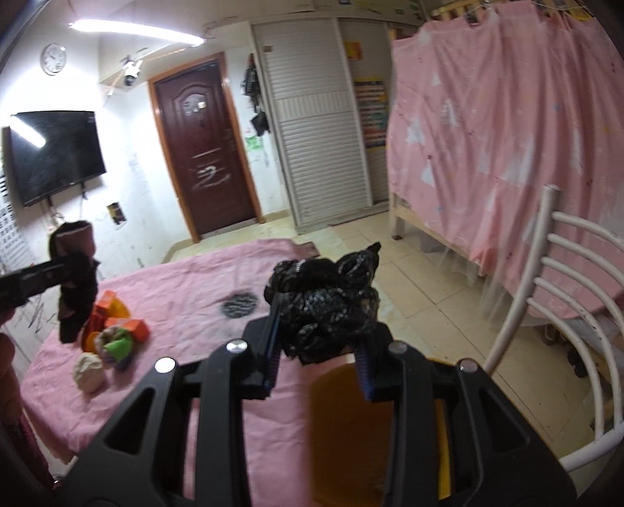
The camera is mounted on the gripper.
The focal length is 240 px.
- the spot at pixel 160,119 camera distance: 1.94 m
- lens-to-spot at pixel 322,41 distance: 1.52 m
- the spot at pixel 285,302 camera depth: 0.10 m
- the spot at pixel 286,71 distance from lens: 1.59 m
- 3D distance between the spot at pixel 332,80 and the spot at pixel 322,41: 0.41 m
- which farther the spot at pixel 337,196 or the spot at pixel 139,378: the spot at pixel 337,196
- the spot at pixel 332,80 camera range: 1.70 m
